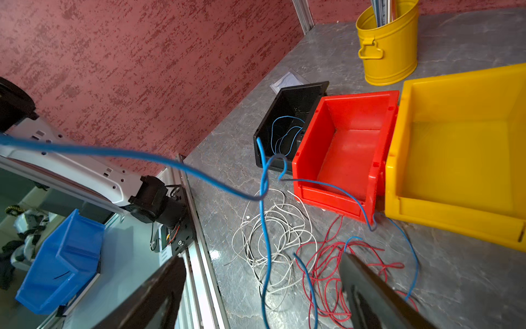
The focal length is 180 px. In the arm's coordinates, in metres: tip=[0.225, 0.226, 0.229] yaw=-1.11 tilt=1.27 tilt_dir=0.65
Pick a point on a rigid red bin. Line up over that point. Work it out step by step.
Rigid red bin: pixel (340, 156)
Going straight down, the gripper lands at: (349, 313)
Offset right in the picture: about 0.053 m, ignoring height (the point only appears left of the landing spot because of the viewpoint)
Offset up in the picture: about 0.216 m
Picture right, in the arm's axes = (cos(yaw), sin(yaw)) = (cos(-1.11), sin(-1.11)) = (0.445, -0.896)
Picture up, in the arm's axes = (-sin(yaw), cos(yaw)) = (0.896, 0.445)
Move = offset right * picture right + offset up * picture up = 0.053 * (0.445, -0.896) + 0.216 * (0.896, 0.445) = (0.217, 0.049) m
Target = tip + move = (0.225, 0.226) + (0.217, 0.049) = (0.442, 0.275) m
Distance to move = sqrt(0.217^2 + 0.049^2) = 0.222 m
Lined up before moving (within 0.02 m)? 0.222 >= 0.02, so no
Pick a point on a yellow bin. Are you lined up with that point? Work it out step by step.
Yellow bin: pixel (388, 44)
Going straight down, the gripper lands at: (349, 313)
Offset right in the picture: about 0.190 m
Offset up in the picture: about 0.335 m
Picture right, in the arm's axes = (cos(yaw), sin(yaw)) = (cos(-1.11), sin(-1.11)) = (0.445, -0.896)
Picture up, in the arm's axes = (-sin(yaw), cos(yaw)) = (0.896, 0.445)
Move = offset right * picture right + offset up * picture up = 0.190 * (0.445, -0.896) + 0.335 * (0.896, 0.445) = (0.385, -0.021) m
Target = tip + move = (0.225, 0.226) + (0.385, -0.021) = (0.610, 0.205) m
Distance to move = sqrt(0.385^2 + (-0.021)^2) = 0.386 m
Lined up (within 0.02 m)? 0.386 >= 0.02, so no
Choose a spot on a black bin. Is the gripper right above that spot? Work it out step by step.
Black bin: pixel (296, 99)
Going straight down, the gripper lands at: (349, 313)
Offset right in the picture: about 0.008 m, ignoring height (the point only appears left of the landing spot because of the viewpoint)
Offset up in the picture: about 0.371 m
Picture right, in the arm's axes = (cos(yaw), sin(yaw)) = (cos(-1.11), sin(-1.11)) = (0.445, -0.896)
Picture up, in the arm's axes = (-sin(yaw), cos(yaw)) = (0.896, 0.445)
Move = offset right * picture right + offset up * picture up = 0.008 * (0.445, -0.896) + 0.371 * (0.896, 0.445) = (0.336, 0.158) m
Target = tip + move = (0.225, 0.226) + (0.336, 0.158) = (0.561, 0.384) m
Distance to move = sqrt(0.336^2 + 0.158^2) = 0.371 m
Lined up (within 0.02 m)? 0.371 >= 0.02, so no
